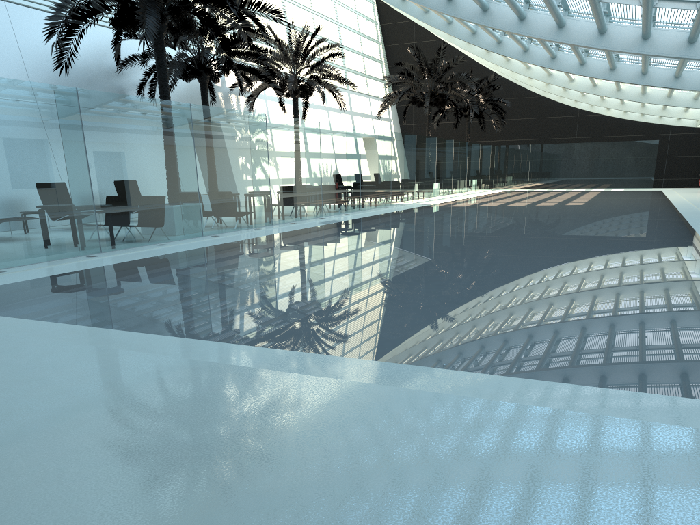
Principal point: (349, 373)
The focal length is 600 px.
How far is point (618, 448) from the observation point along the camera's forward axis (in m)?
2.87

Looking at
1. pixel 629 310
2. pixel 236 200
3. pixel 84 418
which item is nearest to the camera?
pixel 84 418

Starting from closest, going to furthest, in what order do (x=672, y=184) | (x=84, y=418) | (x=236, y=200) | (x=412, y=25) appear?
(x=84, y=418) < (x=236, y=200) < (x=672, y=184) < (x=412, y=25)

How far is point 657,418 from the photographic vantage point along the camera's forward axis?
325cm

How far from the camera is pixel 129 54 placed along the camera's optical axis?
19.4 m

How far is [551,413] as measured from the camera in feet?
10.8

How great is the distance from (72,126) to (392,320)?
7.26m

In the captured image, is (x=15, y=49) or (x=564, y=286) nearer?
(x=564, y=286)

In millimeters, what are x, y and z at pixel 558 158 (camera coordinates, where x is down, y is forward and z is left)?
(-13024, 36191, -12682)

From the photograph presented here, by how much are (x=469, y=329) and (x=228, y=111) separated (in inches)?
408

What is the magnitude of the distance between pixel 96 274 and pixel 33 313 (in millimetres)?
2521

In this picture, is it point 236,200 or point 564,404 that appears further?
point 236,200

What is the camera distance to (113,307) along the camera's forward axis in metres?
6.34

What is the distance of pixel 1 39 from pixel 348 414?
1752cm

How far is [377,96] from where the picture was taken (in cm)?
3773

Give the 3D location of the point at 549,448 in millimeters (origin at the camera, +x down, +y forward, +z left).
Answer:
(364, 2880, -966)

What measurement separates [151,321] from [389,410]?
3247 mm

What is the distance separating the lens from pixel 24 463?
283 centimetres

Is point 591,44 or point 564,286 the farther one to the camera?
point 591,44

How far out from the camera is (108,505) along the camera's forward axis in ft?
8.06

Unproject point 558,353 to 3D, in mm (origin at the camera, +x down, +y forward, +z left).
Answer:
(-148, 4497, -1571)

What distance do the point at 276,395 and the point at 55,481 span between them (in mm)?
1350

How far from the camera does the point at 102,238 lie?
10471 mm
